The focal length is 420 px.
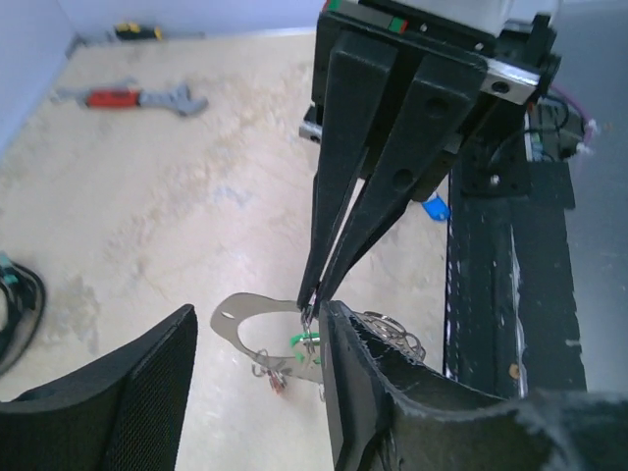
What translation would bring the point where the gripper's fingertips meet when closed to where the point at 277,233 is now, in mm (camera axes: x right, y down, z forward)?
(-27, -29, 353)

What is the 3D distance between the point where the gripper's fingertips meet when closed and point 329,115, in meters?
0.08

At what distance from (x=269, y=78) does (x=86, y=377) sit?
0.64m

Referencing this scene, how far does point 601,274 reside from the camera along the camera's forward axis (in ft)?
1.35

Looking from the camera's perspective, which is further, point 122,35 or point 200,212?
point 122,35

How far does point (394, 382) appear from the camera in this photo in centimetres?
8.3

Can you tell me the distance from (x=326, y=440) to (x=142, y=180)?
41.9 cm

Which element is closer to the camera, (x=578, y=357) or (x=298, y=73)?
(x=578, y=357)

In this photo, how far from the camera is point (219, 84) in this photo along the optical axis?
670 millimetres

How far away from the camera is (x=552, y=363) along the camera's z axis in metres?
0.38

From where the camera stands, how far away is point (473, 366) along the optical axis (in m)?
0.39

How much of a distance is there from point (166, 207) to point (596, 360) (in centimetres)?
49.3

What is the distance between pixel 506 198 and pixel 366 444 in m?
0.45

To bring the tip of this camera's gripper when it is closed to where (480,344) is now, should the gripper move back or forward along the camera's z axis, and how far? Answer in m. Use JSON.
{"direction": "forward", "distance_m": 0.250}

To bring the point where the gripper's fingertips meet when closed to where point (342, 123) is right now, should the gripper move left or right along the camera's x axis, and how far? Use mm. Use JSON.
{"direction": "right", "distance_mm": 29}

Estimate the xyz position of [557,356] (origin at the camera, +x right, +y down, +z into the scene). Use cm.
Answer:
(21.2, 10.6, 37.9)

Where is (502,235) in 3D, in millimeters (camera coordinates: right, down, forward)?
(195, 1, 450)

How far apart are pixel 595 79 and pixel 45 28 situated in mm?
919

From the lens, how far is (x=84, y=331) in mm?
468

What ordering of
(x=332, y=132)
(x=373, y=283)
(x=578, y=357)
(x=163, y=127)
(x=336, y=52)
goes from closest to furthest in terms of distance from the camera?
1. (x=336, y=52)
2. (x=332, y=132)
3. (x=578, y=357)
4. (x=373, y=283)
5. (x=163, y=127)

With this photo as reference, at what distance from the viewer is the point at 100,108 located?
0.69m

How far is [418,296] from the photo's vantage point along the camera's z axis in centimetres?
43.4

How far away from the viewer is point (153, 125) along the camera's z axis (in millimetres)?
644

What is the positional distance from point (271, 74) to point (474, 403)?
0.66m

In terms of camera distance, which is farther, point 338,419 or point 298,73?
point 298,73

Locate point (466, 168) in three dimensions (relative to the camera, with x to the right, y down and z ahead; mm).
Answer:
(175, -78, 499)

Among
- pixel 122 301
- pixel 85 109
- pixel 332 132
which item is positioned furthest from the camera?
pixel 85 109
